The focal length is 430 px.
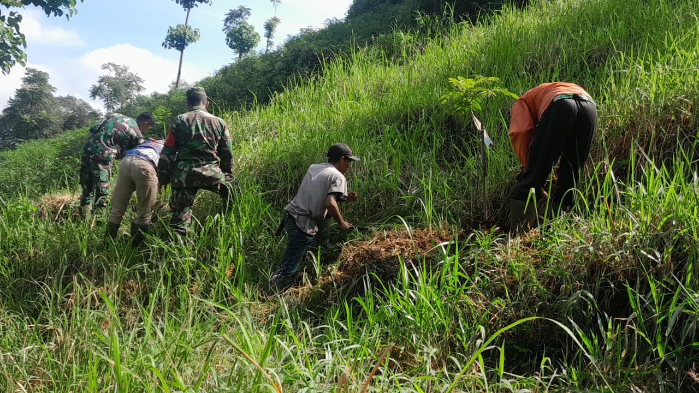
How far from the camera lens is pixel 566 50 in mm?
4766

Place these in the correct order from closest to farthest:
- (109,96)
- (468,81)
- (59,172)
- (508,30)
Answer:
(468,81) < (508,30) < (59,172) < (109,96)

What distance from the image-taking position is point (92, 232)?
4879mm

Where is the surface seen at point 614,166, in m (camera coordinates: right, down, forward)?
(2.10, -0.24, 3.32)

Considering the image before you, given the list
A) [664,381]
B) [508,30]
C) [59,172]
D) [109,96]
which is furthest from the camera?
[109,96]

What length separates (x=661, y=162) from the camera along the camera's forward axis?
323 centimetres

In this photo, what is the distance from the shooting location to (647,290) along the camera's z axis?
2.26 m

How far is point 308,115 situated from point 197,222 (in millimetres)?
2210

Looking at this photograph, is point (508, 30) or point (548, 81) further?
point (508, 30)

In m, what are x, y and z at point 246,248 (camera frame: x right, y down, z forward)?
(-0.99, 0.50, 4.20)

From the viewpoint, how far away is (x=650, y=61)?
3.79 meters

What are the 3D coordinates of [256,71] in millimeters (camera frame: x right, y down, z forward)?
(-2486, -3352, 11835)

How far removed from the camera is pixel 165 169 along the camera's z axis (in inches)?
186

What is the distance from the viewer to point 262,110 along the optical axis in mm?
7017

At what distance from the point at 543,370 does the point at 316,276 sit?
197cm

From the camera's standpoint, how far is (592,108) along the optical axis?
2.99 m

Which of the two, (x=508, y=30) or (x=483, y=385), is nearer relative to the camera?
(x=483, y=385)

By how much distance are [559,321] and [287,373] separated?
1564 mm

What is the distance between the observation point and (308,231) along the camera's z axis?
3676 mm

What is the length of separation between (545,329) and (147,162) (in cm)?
419

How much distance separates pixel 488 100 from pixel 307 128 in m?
2.27

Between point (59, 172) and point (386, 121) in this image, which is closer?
point (386, 121)

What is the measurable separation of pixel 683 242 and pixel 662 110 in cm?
157
